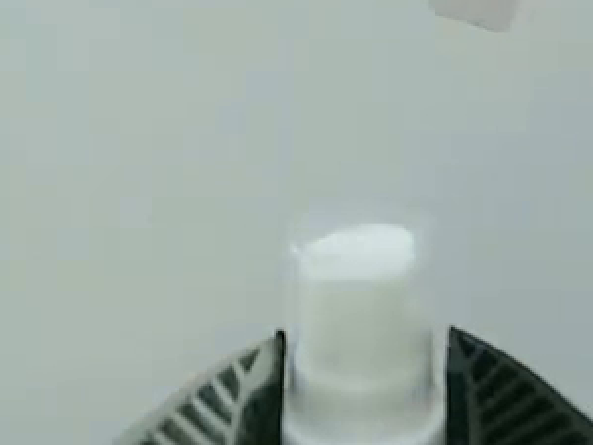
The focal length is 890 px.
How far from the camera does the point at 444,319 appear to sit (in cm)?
58.0

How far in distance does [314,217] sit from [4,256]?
176mm

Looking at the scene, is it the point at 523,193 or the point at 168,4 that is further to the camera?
the point at 523,193

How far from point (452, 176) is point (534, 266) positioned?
0.294 feet

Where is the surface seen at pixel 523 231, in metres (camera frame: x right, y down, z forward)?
(0.150, 0.006, 0.577)

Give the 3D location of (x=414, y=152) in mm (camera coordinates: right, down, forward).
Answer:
(74, -44, 550)

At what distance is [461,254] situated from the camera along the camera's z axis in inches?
22.54

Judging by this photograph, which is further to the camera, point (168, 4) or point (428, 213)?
point (428, 213)

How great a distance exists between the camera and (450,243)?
569 mm

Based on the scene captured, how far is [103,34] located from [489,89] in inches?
9.14

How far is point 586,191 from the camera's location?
0.579 metres

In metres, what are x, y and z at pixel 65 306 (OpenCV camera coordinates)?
(-0.131, 0.048, 0.532)

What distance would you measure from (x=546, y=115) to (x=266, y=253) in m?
0.201

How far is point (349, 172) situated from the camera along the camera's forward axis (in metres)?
0.545

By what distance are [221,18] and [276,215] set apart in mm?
120

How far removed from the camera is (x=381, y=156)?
547mm

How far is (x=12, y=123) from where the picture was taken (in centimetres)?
50.4

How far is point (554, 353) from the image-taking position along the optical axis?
60.4 cm

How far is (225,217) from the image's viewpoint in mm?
538

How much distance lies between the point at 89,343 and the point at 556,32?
34.3cm
